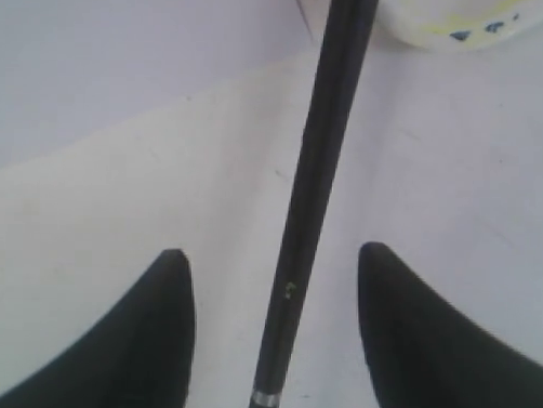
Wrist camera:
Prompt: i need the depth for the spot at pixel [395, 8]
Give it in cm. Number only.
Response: 14.2

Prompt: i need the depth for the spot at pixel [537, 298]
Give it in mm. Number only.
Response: 176

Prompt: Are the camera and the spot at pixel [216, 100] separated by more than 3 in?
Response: yes

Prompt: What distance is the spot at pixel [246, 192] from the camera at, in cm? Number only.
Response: 17.6

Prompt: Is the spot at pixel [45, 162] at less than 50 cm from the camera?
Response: yes

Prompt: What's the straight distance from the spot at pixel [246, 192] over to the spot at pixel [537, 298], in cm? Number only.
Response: 10.0

